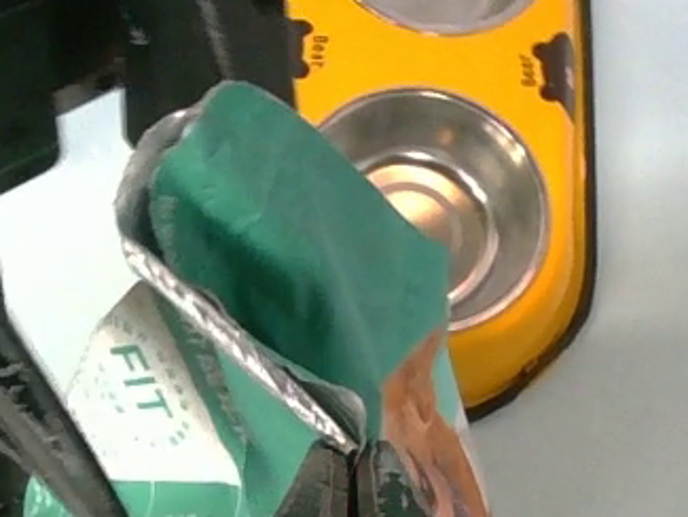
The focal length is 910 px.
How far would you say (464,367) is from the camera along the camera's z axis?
474 mm

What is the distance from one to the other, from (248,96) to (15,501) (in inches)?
14.94

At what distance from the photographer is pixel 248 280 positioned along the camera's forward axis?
15.0 cm

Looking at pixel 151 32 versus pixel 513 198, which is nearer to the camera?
pixel 151 32

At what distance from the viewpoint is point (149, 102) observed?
0.183 meters

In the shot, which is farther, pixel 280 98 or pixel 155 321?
pixel 155 321

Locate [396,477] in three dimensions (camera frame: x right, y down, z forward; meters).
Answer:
(0.007, 0.029, 0.119)

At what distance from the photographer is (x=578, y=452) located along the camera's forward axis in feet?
1.611

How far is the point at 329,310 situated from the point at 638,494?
1.273 ft

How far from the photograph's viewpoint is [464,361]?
0.473 m

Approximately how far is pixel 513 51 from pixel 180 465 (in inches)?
14.71

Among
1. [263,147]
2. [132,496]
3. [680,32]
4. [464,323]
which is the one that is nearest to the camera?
[263,147]

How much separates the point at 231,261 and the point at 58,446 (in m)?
0.043

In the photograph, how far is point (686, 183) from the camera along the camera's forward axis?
55.5 cm

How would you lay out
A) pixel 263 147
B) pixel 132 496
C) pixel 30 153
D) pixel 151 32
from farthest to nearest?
pixel 132 496 > pixel 30 153 > pixel 151 32 > pixel 263 147

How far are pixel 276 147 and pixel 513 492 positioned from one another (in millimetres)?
373

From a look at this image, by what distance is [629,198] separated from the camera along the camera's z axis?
549mm

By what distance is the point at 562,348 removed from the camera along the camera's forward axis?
508mm

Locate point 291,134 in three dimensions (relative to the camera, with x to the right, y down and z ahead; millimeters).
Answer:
(-9, -20, 156)

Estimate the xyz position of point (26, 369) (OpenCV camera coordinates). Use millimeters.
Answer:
(-51, 18, 146)

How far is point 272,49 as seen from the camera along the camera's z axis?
0.531 feet

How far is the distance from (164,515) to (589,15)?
1.566ft

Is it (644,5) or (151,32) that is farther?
(644,5)
